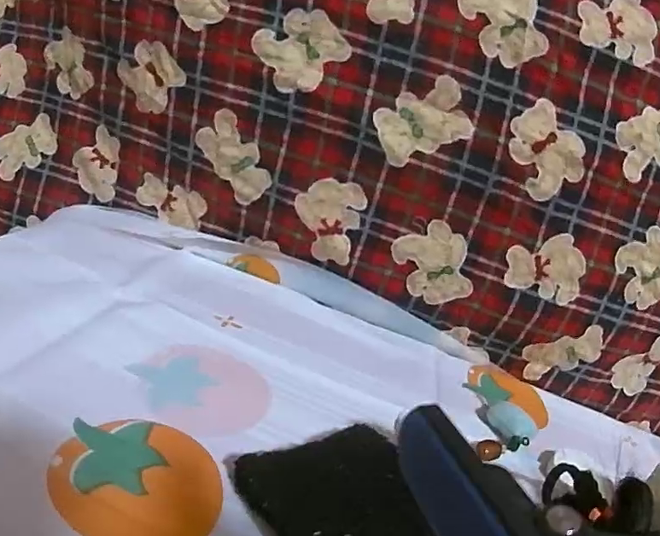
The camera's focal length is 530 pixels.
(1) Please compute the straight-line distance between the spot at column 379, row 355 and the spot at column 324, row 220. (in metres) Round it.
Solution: 0.12 metres
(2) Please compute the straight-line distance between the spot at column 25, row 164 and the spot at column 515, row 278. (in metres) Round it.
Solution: 0.50 metres
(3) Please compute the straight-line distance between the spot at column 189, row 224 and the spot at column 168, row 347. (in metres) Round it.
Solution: 0.20 metres
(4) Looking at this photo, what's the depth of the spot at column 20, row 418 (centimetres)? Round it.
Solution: 21 centimetres
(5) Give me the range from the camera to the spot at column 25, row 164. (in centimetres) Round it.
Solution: 48 centimetres
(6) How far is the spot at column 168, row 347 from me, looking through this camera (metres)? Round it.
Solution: 0.32 metres
